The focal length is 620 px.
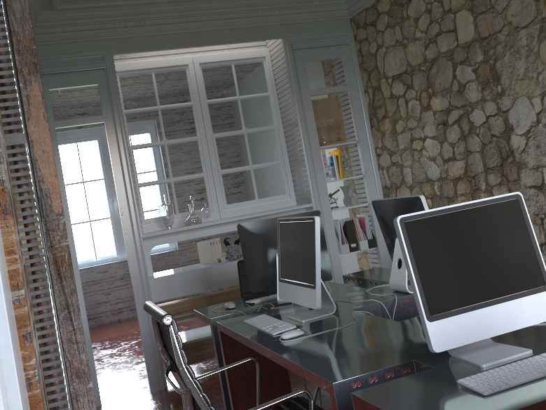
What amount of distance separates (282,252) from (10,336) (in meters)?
2.66

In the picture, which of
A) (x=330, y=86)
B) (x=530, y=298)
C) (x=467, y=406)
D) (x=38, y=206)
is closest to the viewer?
(x=467, y=406)

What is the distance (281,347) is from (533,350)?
3.16 feet

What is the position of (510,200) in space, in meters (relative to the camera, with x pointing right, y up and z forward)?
(0.78, 0.02, 2.07)

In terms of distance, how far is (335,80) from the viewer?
6056mm

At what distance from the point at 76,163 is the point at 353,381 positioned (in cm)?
718

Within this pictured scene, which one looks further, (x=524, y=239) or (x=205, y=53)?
(x=205, y=53)

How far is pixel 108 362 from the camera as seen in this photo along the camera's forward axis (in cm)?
608

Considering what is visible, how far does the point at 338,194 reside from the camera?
6.47 meters

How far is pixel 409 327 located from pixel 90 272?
655 centimetres

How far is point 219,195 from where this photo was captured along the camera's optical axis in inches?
214

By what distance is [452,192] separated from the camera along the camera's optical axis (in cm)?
468

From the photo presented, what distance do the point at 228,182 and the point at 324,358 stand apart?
336 cm

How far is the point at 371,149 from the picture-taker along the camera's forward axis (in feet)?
18.3

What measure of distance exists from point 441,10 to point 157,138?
2501mm

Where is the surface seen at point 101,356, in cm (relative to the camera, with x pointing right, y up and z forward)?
(-178, -156, 643)

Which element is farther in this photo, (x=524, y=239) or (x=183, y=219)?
(x=183, y=219)

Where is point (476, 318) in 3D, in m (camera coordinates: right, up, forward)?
(0.62, -0.34, 1.94)

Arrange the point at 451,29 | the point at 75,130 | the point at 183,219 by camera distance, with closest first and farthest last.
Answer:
the point at 451,29, the point at 183,219, the point at 75,130

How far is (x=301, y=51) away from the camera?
5400 millimetres

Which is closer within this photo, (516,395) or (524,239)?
(516,395)

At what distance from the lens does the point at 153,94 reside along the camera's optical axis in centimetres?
530

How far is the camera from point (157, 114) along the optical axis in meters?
5.31
